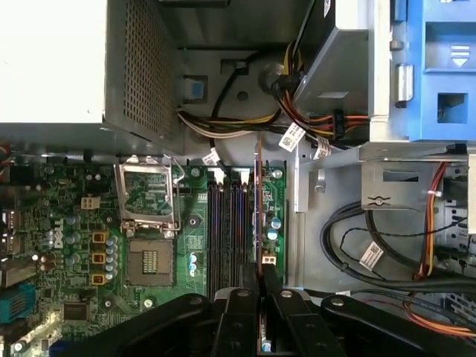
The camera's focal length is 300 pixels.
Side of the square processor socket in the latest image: left.
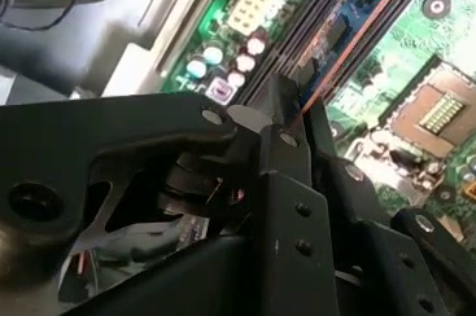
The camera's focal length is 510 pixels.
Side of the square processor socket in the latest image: right.
